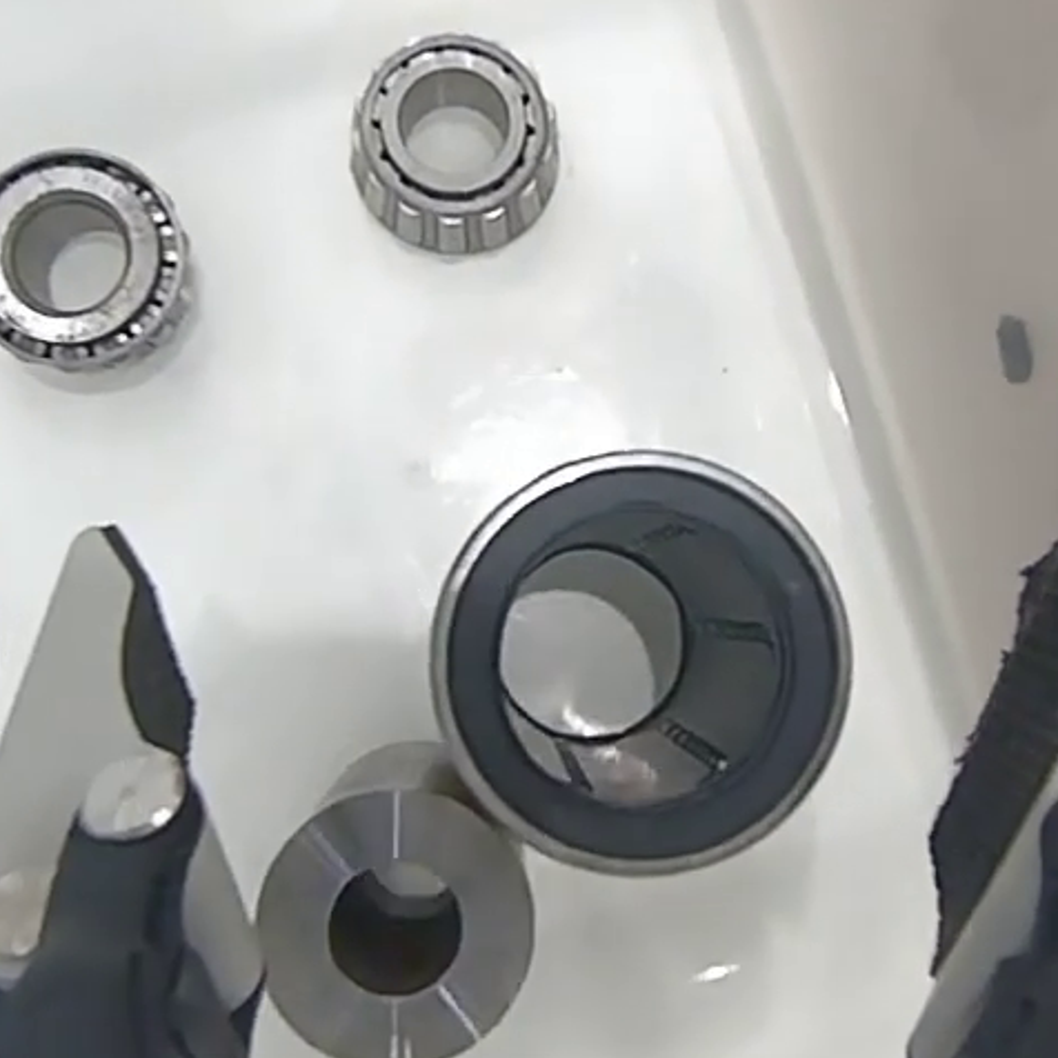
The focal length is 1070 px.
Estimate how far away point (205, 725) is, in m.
0.19
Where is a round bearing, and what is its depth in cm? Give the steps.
Position in the image: (76, 258)
Edges: (74, 152), (74, 372)
Span in the image = 372 - 152 = 220 px
Real span: about 3.8 cm
Depth = focal length * real span / span in the image = 1070 * 3.8 / 220 = 18.5 cm
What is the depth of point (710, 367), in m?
0.20
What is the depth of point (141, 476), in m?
0.19
